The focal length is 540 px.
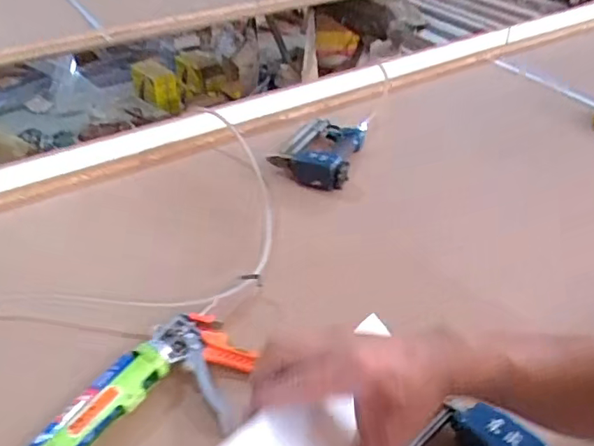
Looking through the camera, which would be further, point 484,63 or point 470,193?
point 484,63

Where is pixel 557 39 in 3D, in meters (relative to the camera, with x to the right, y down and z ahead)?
(0.704, -0.496, 1.462)

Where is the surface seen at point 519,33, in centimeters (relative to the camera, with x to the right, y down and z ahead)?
(61.4, -52.2, 149.3)

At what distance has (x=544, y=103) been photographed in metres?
1.258

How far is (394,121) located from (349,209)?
313 millimetres

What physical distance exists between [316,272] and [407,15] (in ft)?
5.914

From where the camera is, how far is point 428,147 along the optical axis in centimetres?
119.3

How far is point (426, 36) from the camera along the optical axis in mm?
2314

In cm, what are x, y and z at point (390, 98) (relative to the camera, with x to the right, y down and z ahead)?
(23.1, -30.9, 134.1)

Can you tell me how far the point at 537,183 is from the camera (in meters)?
1.151

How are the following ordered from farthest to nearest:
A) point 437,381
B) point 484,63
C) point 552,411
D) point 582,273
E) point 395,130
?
point 484,63, point 395,130, point 582,273, point 552,411, point 437,381

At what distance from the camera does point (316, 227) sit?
0.954m

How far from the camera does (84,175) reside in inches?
44.01

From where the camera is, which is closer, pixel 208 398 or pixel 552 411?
pixel 552 411

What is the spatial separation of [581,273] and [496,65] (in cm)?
62.6

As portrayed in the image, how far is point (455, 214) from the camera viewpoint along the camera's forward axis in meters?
1.109

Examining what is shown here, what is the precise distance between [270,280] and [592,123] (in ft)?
2.846

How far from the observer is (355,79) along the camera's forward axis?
137.0 centimetres

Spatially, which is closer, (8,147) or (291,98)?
(291,98)

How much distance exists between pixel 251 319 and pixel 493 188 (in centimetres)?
61.8

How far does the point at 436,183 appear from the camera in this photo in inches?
44.45

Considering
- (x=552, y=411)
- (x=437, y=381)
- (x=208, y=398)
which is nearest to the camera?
(x=437, y=381)

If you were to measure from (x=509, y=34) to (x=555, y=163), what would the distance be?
1.620ft
